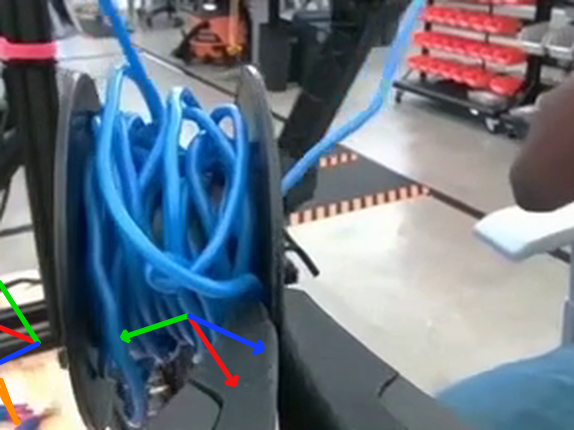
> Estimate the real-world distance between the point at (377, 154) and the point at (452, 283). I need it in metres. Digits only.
1.30
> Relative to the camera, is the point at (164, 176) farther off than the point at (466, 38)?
No.
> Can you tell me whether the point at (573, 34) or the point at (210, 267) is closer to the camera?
point at (210, 267)
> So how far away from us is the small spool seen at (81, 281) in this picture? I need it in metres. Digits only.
0.12
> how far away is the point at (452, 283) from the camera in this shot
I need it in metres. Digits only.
2.32
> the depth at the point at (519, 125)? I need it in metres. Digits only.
3.62
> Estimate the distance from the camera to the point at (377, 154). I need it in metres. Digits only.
3.48
